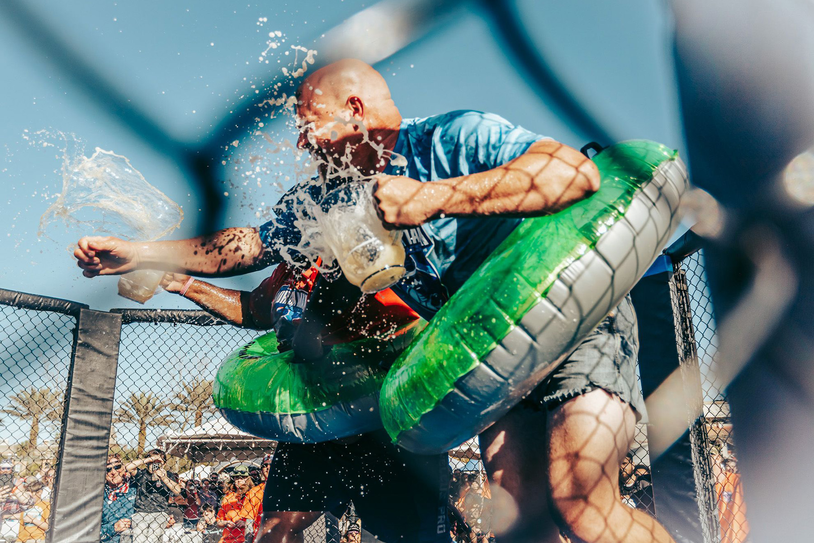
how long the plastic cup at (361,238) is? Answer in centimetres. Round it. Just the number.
18
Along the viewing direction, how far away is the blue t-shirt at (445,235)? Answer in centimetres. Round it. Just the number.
117
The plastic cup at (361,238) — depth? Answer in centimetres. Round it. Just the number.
106
